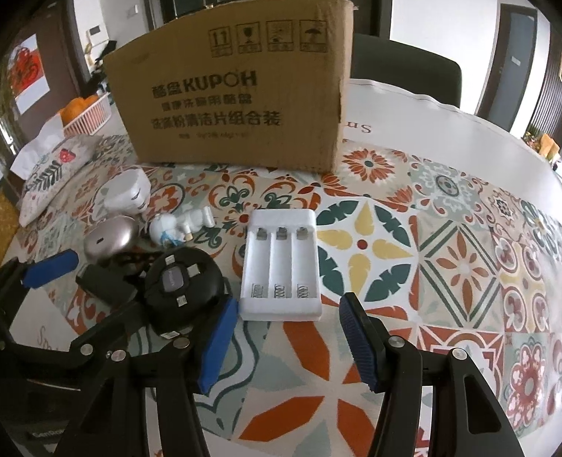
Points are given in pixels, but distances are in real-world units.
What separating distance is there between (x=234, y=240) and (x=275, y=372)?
9.6 centimetres

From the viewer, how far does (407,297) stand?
0.129m

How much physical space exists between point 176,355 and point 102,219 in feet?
0.702

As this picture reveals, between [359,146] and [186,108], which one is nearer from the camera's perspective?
[186,108]

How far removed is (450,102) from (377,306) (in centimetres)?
66.8

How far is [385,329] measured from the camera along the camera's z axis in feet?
0.260

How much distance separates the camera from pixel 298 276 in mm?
134

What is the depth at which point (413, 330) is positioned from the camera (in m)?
0.115

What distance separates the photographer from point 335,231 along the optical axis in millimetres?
164

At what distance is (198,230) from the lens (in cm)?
15.8

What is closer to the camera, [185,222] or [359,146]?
[185,222]

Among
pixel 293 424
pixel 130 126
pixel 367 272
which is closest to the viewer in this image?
pixel 293 424

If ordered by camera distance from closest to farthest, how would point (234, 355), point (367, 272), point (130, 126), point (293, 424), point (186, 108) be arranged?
1. point (293, 424)
2. point (234, 355)
3. point (367, 272)
4. point (186, 108)
5. point (130, 126)

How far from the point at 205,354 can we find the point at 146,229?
139 millimetres

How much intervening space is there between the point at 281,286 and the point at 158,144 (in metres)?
0.200

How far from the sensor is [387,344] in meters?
0.070

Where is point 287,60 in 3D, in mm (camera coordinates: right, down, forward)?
(3, -112, 121)

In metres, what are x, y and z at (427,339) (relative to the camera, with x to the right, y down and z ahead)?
(0.093, 0.070, 0.109)

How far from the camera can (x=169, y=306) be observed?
4.34 inches

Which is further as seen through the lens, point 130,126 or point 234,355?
point 130,126

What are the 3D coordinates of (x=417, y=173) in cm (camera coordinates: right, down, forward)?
(14.3, -6.0, 20.3)

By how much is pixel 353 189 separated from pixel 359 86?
329mm

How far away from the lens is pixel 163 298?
0.113 metres
